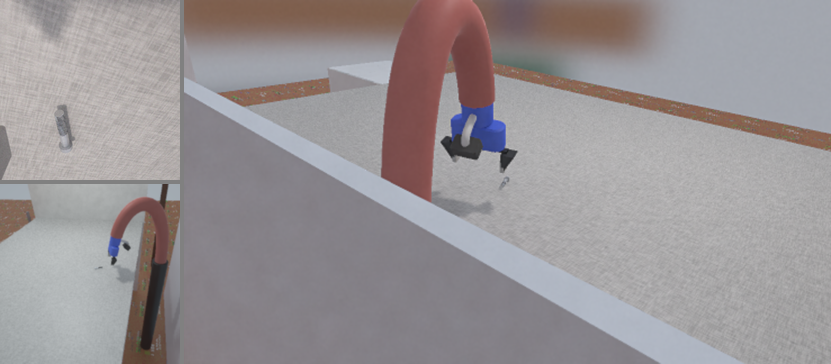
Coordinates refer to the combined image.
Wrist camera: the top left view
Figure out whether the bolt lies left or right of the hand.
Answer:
I'd say left.
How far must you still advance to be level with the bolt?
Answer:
Still 6.9 centimeters.
